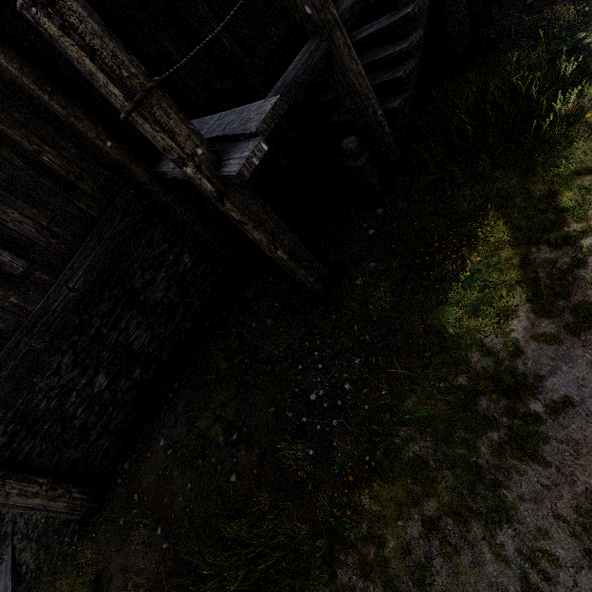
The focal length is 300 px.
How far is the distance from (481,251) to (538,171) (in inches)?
44.6

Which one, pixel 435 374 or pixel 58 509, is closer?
pixel 435 374

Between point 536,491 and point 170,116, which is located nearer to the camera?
point 536,491

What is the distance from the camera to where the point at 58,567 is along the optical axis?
5.16 meters

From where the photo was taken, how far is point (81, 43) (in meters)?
2.43

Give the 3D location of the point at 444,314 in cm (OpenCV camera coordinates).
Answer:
(162, 20, 331)

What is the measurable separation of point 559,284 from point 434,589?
107 inches

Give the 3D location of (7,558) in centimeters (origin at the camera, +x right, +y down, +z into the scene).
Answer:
(-560, 508, 583)

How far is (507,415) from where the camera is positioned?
252cm

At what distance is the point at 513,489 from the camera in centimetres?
229

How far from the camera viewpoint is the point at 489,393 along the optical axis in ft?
8.81

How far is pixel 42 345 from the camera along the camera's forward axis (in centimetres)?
447

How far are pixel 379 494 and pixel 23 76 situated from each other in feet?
20.0

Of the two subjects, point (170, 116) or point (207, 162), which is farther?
point (207, 162)

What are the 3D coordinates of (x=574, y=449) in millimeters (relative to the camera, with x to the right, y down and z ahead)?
(2029, 1118, 2203)

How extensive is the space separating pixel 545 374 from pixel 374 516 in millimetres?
1961

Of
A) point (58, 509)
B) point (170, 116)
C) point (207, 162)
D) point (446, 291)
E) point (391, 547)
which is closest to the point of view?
point (391, 547)

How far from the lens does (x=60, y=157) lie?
4.19m

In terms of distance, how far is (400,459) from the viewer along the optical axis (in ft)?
9.49

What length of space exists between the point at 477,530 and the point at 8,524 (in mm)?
9024

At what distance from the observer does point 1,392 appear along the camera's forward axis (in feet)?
14.2

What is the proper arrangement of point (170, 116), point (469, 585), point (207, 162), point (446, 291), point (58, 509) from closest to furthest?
point (469, 585) → point (170, 116) → point (207, 162) → point (446, 291) → point (58, 509)

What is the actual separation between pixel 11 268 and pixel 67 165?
159 centimetres
